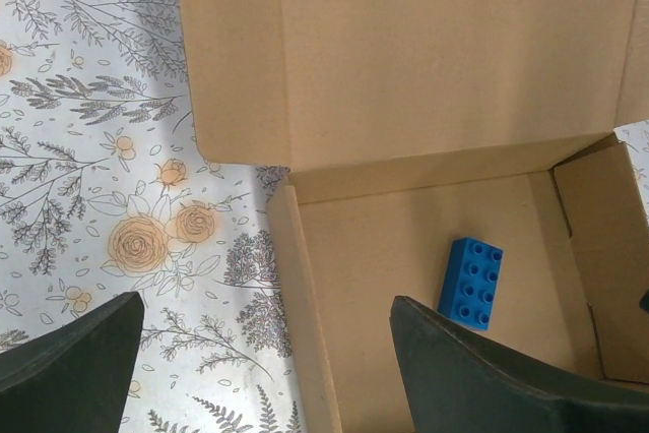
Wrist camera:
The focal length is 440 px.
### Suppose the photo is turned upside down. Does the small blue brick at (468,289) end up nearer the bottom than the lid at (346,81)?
no

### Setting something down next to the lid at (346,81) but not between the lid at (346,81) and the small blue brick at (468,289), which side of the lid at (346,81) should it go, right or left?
left

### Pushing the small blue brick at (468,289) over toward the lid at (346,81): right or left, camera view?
left

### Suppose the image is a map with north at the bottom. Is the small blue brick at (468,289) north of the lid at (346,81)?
yes

